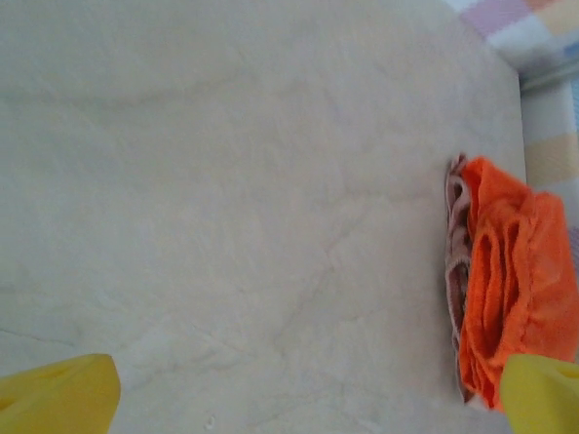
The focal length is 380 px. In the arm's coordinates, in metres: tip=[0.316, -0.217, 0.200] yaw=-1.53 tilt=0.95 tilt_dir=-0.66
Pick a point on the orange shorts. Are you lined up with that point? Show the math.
Orange shorts: pixel (512, 288)
Going straight down, the gripper lands at: (103, 340)
Error right in the image: about 0.372 m
Error up in the image: about 0.041 m
Image right, in the arm's axes = (cos(yaw), sin(yaw)) = (cos(-1.53), sin(-1.53)) = (0.041, -0.999)
Image up, in the arm's axes = (-sin(yaw), cos(yaw)) = (0.999, 0.041)
Move = error right * image right + error up * image up = 0.372 * (0.041, -0.999) + 0.041 * (0.999, 0.041) = (0.056, -0.370) m
New position = tip + move = (0.316, -0.217) + (0.056, -0.370) = (0.372, -0.587) m
Distance to move = sqrt(0.056^2 + (-0.370)^2) = 0.374 m
Lined up (within 0.02 m)? 0.374 >= 0.02, so no
